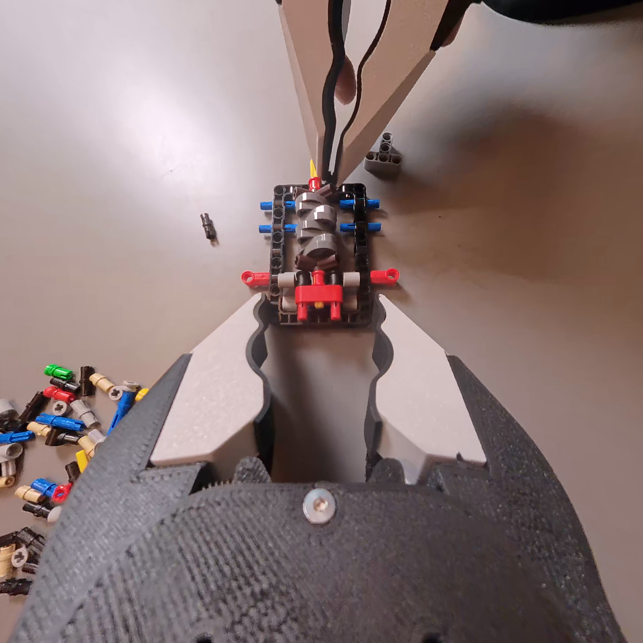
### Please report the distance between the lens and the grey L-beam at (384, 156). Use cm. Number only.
16.9

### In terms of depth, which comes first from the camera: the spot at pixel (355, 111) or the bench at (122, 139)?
spot at pixel (355, 111)

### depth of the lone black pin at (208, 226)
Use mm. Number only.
163

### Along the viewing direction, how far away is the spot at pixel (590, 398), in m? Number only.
0.142

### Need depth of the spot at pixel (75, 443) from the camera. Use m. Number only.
0.138

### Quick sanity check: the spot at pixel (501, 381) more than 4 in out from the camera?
yes

